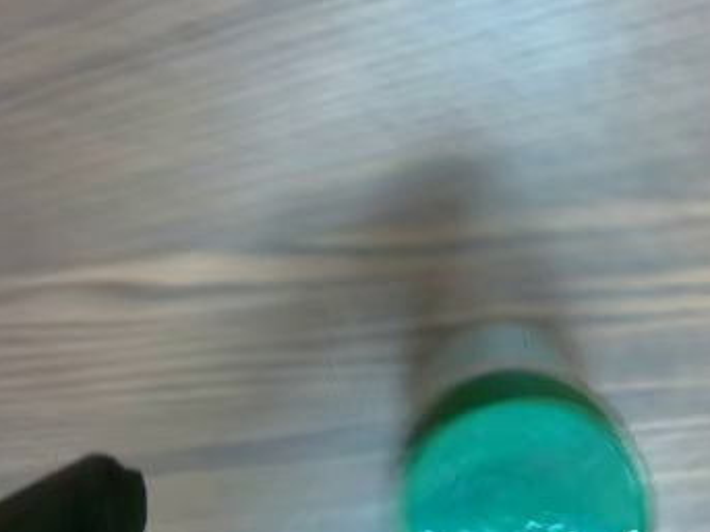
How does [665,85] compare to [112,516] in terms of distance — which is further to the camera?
[665,85]

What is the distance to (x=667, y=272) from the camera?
9.01 inches

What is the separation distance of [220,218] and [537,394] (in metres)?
0.133

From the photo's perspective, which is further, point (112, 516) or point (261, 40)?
point (261, 40)

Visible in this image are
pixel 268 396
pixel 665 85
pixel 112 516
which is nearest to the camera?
pixel 112 516

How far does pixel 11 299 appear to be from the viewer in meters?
0.260

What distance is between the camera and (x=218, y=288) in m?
0.250

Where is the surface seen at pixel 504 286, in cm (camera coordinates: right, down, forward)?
(5.4, 0.7, 23.7)

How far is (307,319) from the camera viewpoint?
0.248 m

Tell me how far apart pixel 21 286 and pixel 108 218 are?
4.1cm

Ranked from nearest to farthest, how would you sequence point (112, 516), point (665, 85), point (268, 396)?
point (112, 516) → point (665, 85) → point (268, 396)

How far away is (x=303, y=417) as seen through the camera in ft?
0.834

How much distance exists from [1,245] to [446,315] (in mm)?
159

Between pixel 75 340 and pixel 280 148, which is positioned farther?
pixel 75 340

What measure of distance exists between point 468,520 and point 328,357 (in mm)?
99

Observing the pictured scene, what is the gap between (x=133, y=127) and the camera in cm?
24.5

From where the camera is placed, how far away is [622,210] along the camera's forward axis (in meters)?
0.227

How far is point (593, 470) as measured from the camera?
15.6 cm

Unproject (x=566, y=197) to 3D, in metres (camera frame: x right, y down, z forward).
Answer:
(0.075, -0.024, 0.229)

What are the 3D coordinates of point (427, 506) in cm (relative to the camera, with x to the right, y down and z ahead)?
(1.8, 5.9, 16.4)

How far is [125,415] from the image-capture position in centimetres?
26.2

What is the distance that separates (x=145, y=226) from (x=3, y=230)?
5.0 cm
